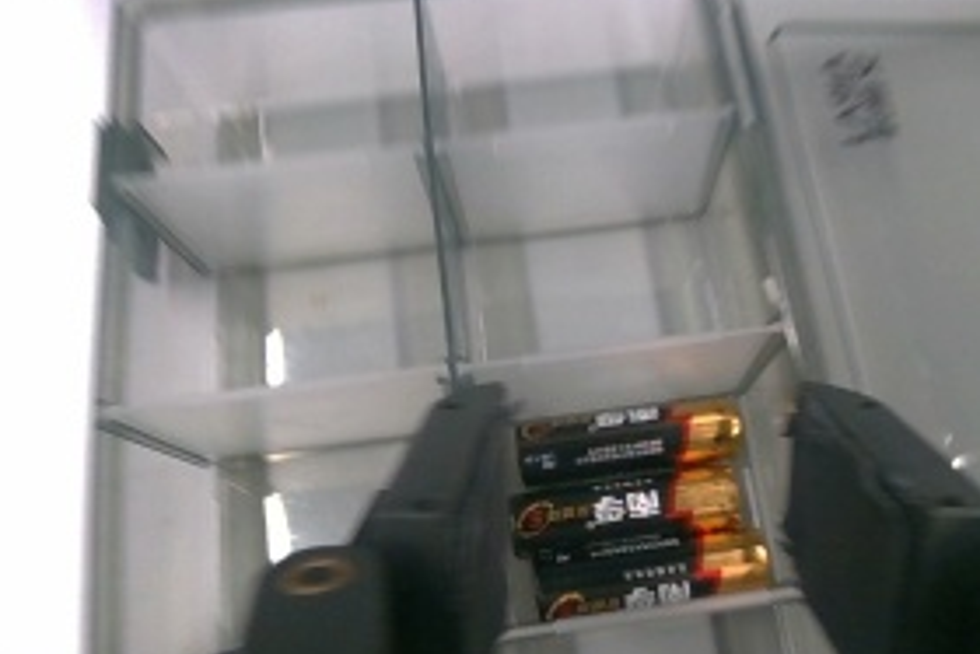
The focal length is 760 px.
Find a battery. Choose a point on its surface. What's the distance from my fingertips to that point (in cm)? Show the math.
Where the fingertips would meet: at (643, 439), depth: about 11.2 cm
Battery: at (652, 438), depth: about 16.5 cm
Forward = object depth - fingertip depth = 16.5 - 11.2 = 5.3 cm
Right of the fingertips: about 0.6 cm
Down from the fingertips: about 0.3 cm
Total distance = sqrt(forward^2 + right^2 + down^2) = sqrt(5.3^2 + 0.6^2 + 0.3^2) = 5.3 cm
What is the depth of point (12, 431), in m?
0.18
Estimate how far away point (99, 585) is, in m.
0.13
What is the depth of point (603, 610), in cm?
15.4
